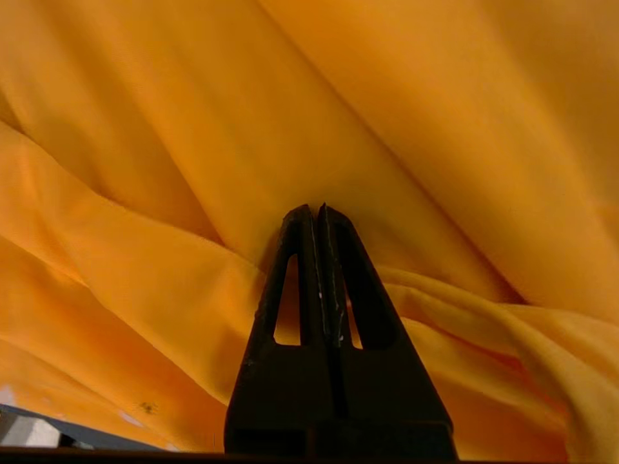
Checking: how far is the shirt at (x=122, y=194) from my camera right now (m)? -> Somewhere near 0.116 m.
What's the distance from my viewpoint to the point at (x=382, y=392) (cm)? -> 7.4 cm.
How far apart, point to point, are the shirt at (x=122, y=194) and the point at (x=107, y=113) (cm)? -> It's about 2.3 cm.
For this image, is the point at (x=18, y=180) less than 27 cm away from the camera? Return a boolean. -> True
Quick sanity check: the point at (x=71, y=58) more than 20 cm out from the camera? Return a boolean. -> False
